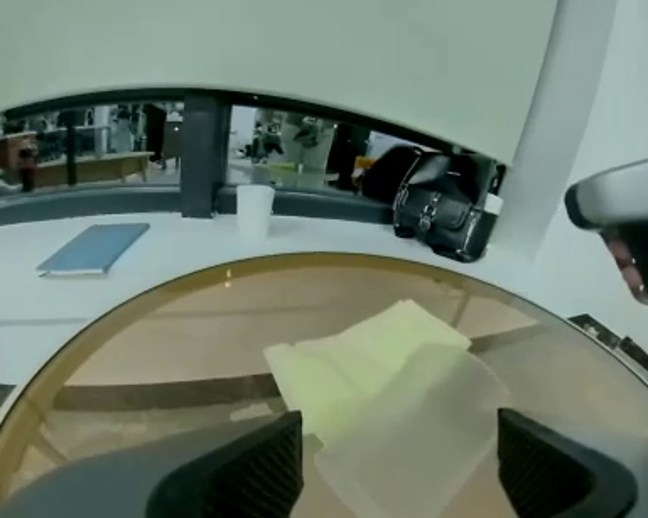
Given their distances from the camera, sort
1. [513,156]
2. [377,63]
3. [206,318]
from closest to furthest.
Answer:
[206,318] → [377,63] → [513,156]

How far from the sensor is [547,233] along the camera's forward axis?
581 mm

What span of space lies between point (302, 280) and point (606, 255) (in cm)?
132.0

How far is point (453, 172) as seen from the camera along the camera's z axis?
64.3 cm

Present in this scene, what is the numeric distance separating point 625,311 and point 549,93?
1.262 m

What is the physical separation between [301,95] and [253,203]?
24.7cm

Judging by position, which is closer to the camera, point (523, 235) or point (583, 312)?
point (523, 235)

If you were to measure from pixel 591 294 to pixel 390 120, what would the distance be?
129.0 centimetres

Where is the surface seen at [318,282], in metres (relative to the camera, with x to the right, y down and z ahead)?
(-0.008, 0.031, 0.341)

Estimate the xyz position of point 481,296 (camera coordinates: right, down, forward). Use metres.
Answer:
(0.238, 0.054, 0.335)

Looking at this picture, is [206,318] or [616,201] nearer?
[616,201]

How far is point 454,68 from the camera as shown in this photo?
0.533m

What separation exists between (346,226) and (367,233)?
6.2 cm

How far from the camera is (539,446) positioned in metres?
0.040

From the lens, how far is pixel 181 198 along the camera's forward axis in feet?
2.011

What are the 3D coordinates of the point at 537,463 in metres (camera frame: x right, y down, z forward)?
(0.054, 0.056, 0.039)

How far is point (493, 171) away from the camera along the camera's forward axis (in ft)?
1.834

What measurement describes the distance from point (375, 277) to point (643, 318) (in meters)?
1.662

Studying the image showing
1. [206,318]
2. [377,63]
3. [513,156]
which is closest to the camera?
[206,318]

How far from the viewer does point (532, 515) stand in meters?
0.034

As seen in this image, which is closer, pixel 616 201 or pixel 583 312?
pixel 616 201

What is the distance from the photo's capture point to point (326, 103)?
53.9 cm

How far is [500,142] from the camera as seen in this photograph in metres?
0.639
